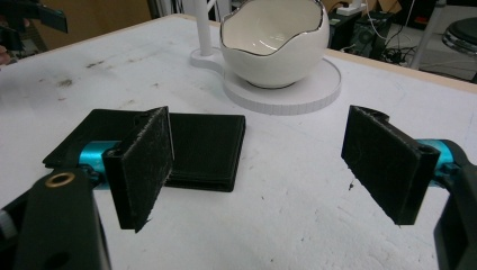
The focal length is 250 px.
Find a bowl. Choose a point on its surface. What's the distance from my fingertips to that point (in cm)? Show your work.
Where the fingertips would meet: pixel (257, 149), depth ≈ 11.2 cm
Bowl: pixel (276, 30), depth ≈ 34.6 cm
Forward = object depth - fingertip depth = 34.6 - 11.2 = 23.4 cm
Right of the fingertips ≈ 4.5 cm
Down from the fingertips ≈ -15.4 cm
Total distance = sqrt(forward^2 + right^2 + down^2) = sqrt(23.4^2 + 4.5^2 + (-15.4)^2) = 28.4 cm
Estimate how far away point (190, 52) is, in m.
0.465
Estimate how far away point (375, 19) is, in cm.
147.6
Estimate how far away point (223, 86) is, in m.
0.357
